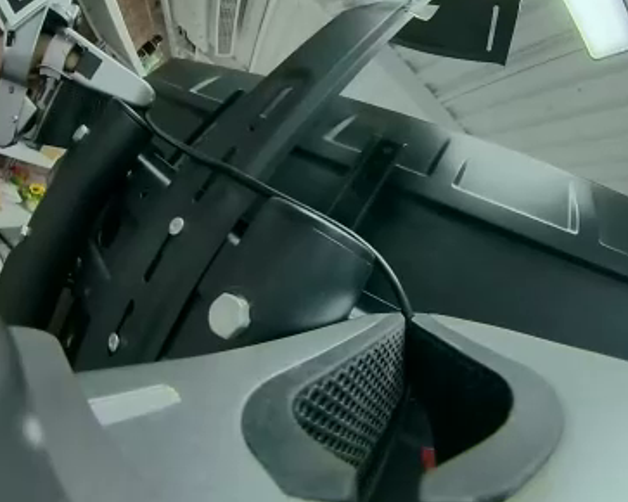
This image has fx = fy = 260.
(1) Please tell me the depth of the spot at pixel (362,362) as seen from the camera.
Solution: around 97 millimetres
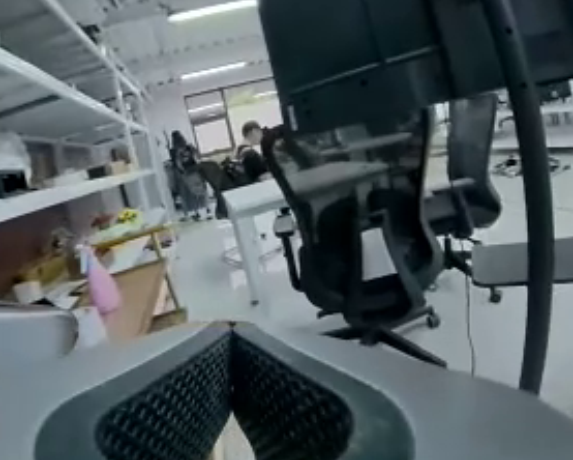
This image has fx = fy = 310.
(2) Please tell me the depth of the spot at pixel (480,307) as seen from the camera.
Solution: around 1441 millimetres
